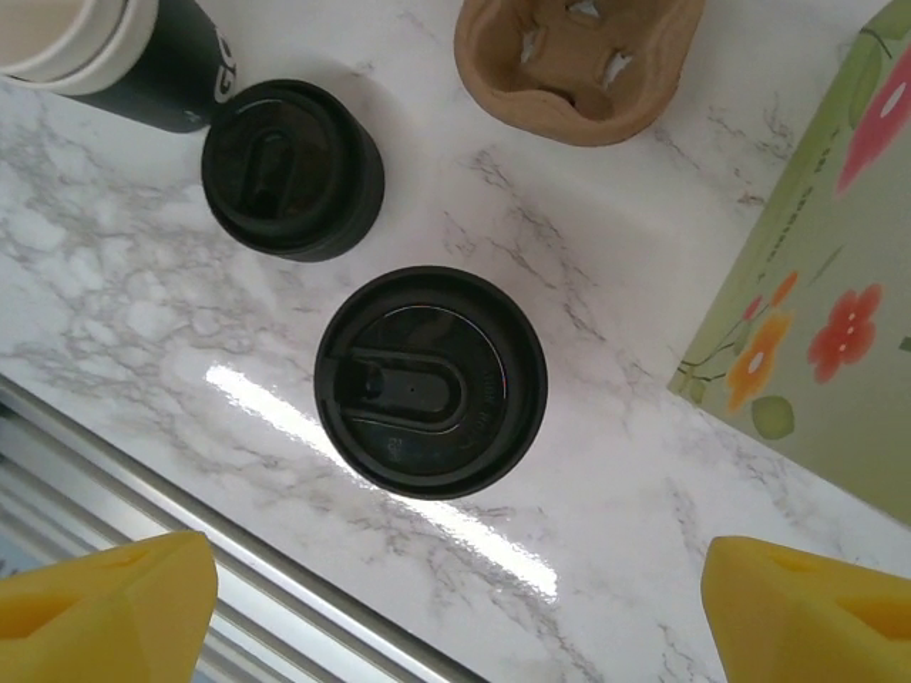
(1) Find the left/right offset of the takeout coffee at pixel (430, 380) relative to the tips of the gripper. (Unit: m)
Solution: Left 0.010 m
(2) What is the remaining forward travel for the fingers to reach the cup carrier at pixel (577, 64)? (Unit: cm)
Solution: 26.0 cm
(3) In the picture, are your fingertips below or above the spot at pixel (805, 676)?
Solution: Above
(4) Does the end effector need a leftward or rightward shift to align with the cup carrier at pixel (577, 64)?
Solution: Right
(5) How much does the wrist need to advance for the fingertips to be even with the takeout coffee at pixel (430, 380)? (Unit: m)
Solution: 0.103 m
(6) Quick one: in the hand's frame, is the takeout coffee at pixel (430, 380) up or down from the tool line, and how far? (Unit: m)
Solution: Down 0.021 m
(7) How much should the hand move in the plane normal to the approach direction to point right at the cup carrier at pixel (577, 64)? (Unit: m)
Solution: Right 0.061 m; up 0.084 m
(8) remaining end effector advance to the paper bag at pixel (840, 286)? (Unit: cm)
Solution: 9.2 cm
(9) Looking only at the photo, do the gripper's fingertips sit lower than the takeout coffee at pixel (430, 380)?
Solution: Yes
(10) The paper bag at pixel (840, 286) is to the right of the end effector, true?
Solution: Yes
